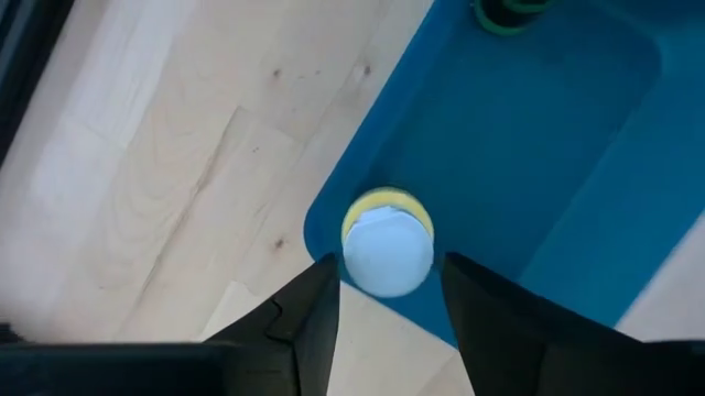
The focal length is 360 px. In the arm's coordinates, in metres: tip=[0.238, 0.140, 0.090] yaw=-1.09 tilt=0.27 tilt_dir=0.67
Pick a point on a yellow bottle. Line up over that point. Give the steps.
Yellow bottle: pixel (387, 246)
Spot straight below the gripper: (388, 263)
Offset right in the picture: about 0.000 m
Offset up in the picture: about 0.008 m
Picture right, in the arm's axes = (cos(yaw), sin(yaw)) = (cos(-1.09), sin(-1.09)) = (0.462, -0.887)
Picture up, in the arm's axes = (-sin(yaw), cos(yaw)) = (0.887, 0.462)
Move = offset right * picture right + offset up * picture up = 0.000 * (0.462, -0.887) + 0.008 * (0.887, 0.462) = (0.007, 0.004) m
Goal = tip + move = (0.238, 0.140) + (0.007, 0.004) = (0.245, 0.144) m
Length of the move = sqrt(0.007^2 + 0.004^2) = 0.008 m
Lined up before moving (within 0.02 m)? 0.008 < 0.02, so yes
